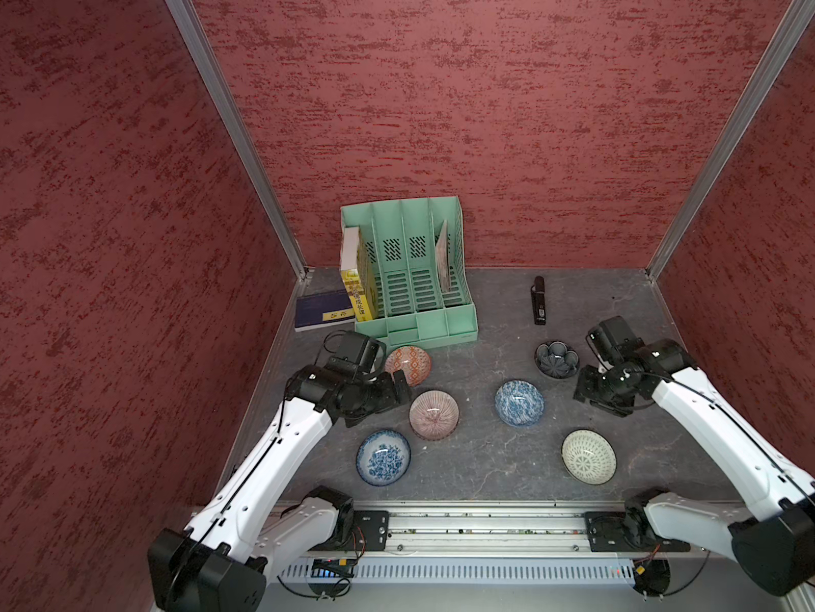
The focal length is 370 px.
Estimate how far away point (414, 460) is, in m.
0.849
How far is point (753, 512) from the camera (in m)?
0.429
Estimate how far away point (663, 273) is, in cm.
123.4
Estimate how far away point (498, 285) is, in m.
1.206
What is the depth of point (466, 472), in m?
0.832
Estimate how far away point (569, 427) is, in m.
0.902
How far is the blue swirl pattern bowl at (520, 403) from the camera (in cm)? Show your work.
Edge pixels: (520, 380), (520, 426)
Physical size ≈ 10.9 cm
Apparent size = 426 - 380 = 46 px
Distance from the camera = focal length × physical size / apparent size = 370 × 10.9 / 46 = 87.7 cm
